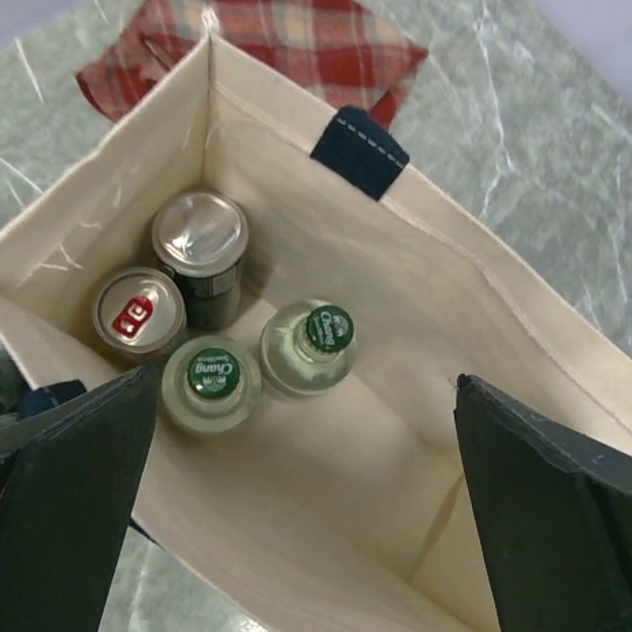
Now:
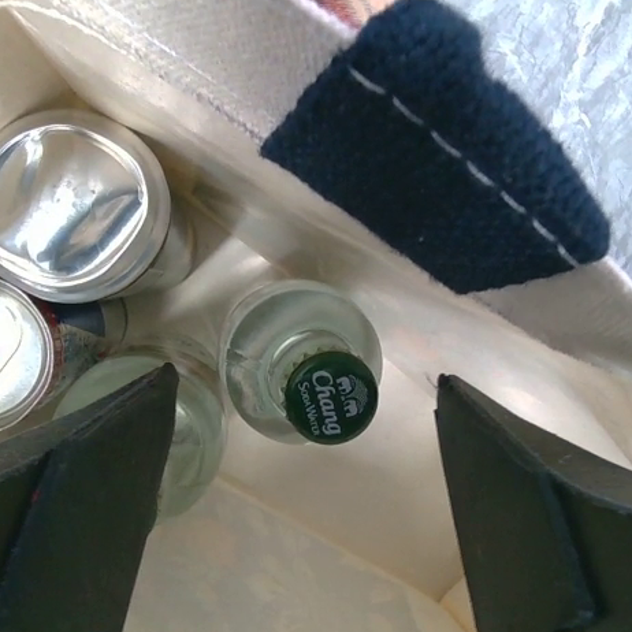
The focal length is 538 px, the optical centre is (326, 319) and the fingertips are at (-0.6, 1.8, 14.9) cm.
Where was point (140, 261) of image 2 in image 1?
[232, 259]
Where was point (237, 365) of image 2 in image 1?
[274, 334]
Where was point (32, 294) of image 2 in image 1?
[178, 272]
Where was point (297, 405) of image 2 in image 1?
[312, 328]
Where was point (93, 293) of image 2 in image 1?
[209, 271]
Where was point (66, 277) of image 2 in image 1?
[197, 260]
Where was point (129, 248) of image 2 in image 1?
[227, 251]
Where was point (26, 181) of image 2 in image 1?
[185, 214]
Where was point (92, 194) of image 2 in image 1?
[213, 224]
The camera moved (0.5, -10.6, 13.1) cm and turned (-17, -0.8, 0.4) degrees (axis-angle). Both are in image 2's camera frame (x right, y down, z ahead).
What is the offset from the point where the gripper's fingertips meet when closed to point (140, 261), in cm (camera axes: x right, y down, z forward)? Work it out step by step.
Same point in image 1: (232, 259)
Lens distortion: small
With the camera's turn undone = (232, 259) rotated by (17, 0.8, -0.4) degrees = (231, 88)
Disparity in y = 88 - 261 = -173 px
Pixels from centre = 88 - 319 = -231 px
Depth = (focal length × move down - pixels from centre × move ahead) / disparity = (538 × (-10.6) - (-231) × 13.1) / (-173) = (-5702.8 - (-3026.1)) / (-173) = -2676.7 / (-173) = 15.5 cm
Right of the camera = (x - centre x) × depth / focal length = (140 - 326) × 15.5 / 538 = -5.4 cm
Down from the camera = (y - centre y) × depth / focal length = (261 - 319) × 15.5 / 538 = -1.7 cm
From the fingertips = (right, down, depth) - fingertips = (-5.4, -1.7, 15.5) - (-0.6, 1.8, 14.9) = (-4.8, -3.5, 0.6) cm
If I closed now, would that point be between the fingertips? no
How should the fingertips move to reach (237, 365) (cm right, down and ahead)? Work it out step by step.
Same point in image 1: (274, 334)
Lens distortion: small
With the camera's turn undone = (274, 334) rotated by (17, 0.8, -0.4) degrees = (279, 171)
Disparity in y = 171 - 365 = -194 px
Pixels from centre = 171 - 319 = -148 px
Depth = (focal length × move down - pixels from centre × move ahead) / disparity = (538 × (-10.6) - (-148) × 13.1) / (-194) = (-5702.8 - (-1938.8)) / (-194) = -3764 / (-194) = 19.4 cm
Right of the camera = (x - centre x) × depth / focal length = (237 - 326) × 19.4 / 538 = -3.2 cm
Down from the camera = (y - centre y) × depth / focal length = (365 - 319) × 19.4 / 538 = 1.7 cm
From the fingertips = (right, down, depth) - fingertips = (-3.2, 1.7, 19.4) - (-0.6, 1.8, 14.9) = (-2.6, -0.1, 4.5) cm
If I closed now, would that point be between the fingertips? no
